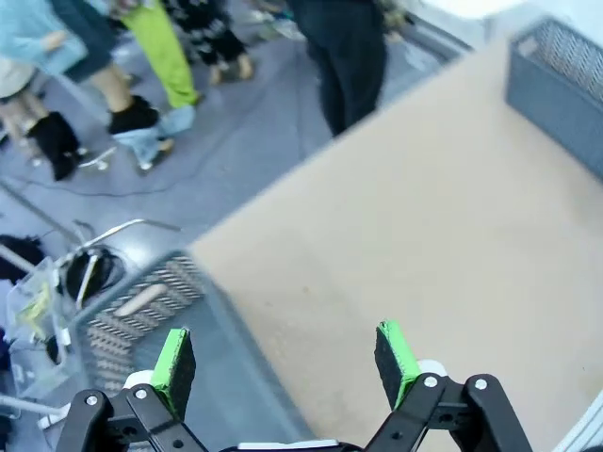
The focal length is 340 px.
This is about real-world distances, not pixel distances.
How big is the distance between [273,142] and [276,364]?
5.159ft

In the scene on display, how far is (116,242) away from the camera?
70.04 inches

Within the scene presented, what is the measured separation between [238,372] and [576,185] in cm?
61.2

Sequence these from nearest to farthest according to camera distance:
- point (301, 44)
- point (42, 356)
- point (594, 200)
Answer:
point (594, 200)
point (42, 356)
point (301, 44)

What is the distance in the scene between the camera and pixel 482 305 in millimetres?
408

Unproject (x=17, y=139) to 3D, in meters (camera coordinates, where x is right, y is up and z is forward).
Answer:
(-2.712, 0.832, 2.355)

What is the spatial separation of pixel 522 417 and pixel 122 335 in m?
0.574

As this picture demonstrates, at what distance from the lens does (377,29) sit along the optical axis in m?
0.976

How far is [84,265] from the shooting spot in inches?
67.73

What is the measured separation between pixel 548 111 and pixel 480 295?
0.353 metres

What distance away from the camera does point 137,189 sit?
76.81 inches

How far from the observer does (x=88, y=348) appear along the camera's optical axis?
15.19 inches

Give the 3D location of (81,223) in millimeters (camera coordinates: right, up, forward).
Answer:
(-1466, 25, 1940)

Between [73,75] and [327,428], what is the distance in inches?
72.34

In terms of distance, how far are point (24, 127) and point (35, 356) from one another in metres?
1.708

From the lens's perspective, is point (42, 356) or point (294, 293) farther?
point (42, 356)

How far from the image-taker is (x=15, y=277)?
169.1cm

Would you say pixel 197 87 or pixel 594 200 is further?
pixel 197 87

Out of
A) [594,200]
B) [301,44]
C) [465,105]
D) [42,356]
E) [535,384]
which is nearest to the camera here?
[535,384]

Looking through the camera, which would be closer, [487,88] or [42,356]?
[487,88]

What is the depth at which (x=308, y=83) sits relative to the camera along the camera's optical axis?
2073mm

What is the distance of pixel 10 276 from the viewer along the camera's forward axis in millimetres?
1660

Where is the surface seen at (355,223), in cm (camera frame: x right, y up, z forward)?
(8.0, 0.6, 51.1)
